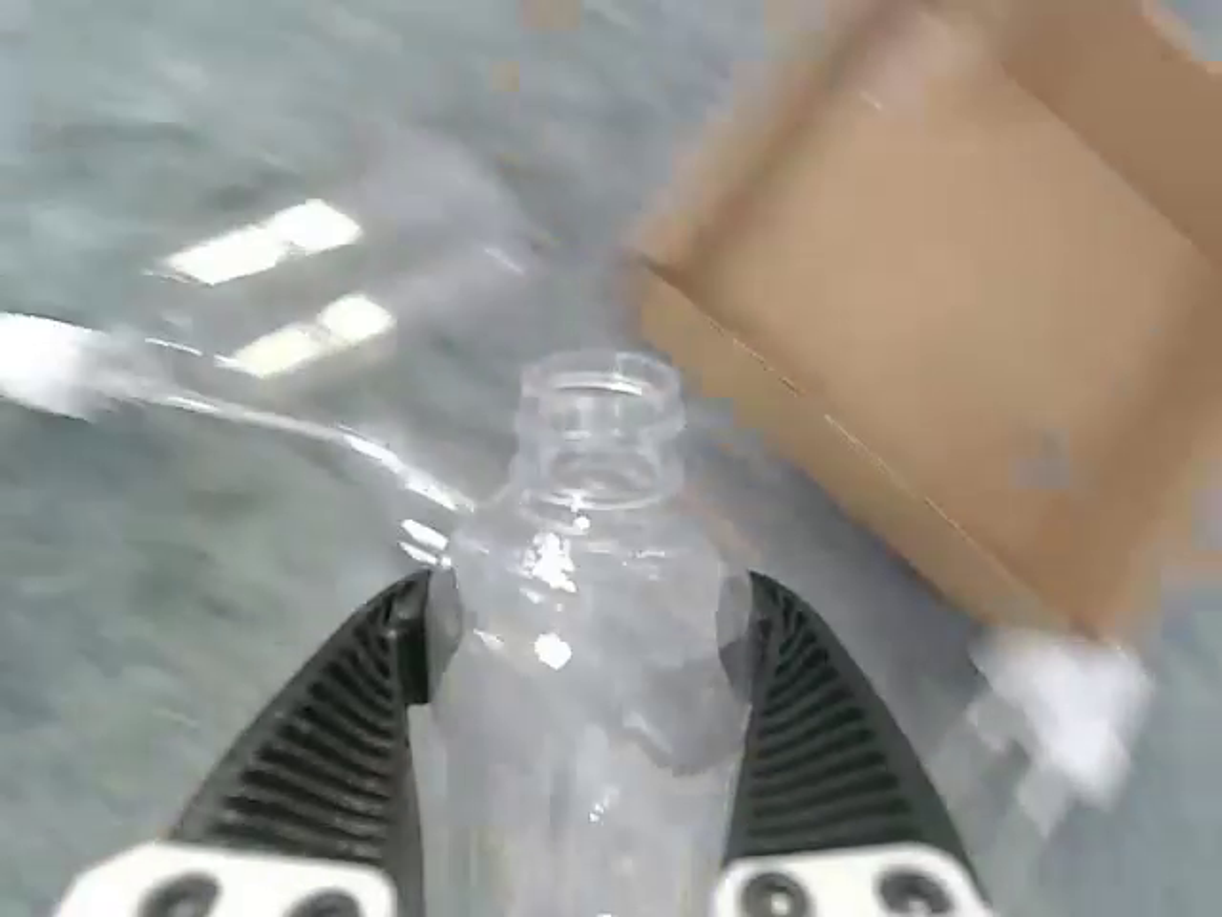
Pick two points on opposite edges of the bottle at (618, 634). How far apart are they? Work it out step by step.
Physical span ≈ 4.4 cm
Edge pixels: (434, 634), (745, 634)
Apparent span = 745 − 434 = 311 px
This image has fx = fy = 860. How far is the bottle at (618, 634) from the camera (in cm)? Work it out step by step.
Distance = focal length × physical span ÷ apparent span = 860 × 4.4 ÷ 311 = 12.2 cm
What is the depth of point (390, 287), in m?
0.249
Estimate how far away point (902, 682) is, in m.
0.261
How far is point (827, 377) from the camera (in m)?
0.309
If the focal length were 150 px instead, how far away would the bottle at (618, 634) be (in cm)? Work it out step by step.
Distance = focal length × physical span ÷ apparent span = 150 × 4.4 ÷ 311 = 2.1 cm
